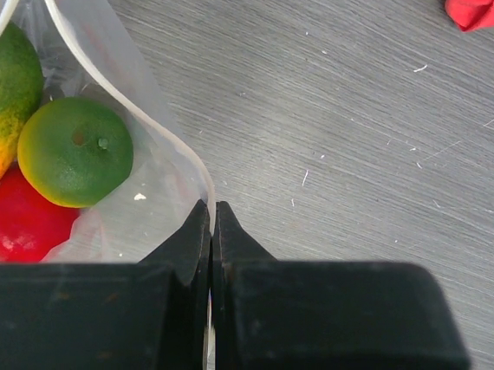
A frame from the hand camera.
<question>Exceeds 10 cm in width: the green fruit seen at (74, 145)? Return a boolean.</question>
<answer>False</answer>
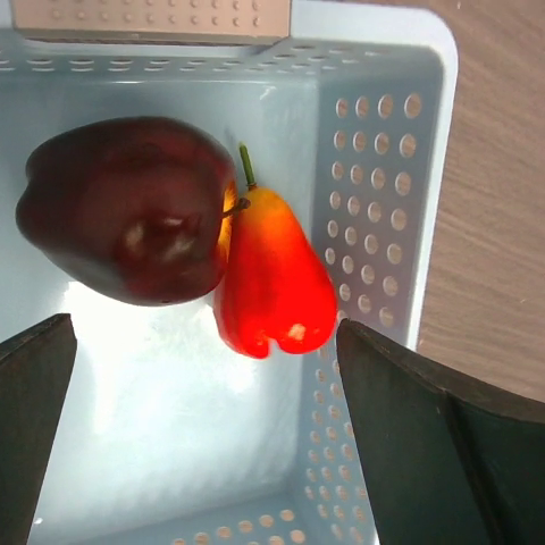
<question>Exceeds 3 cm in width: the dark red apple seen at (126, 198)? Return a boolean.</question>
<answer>True</answer>
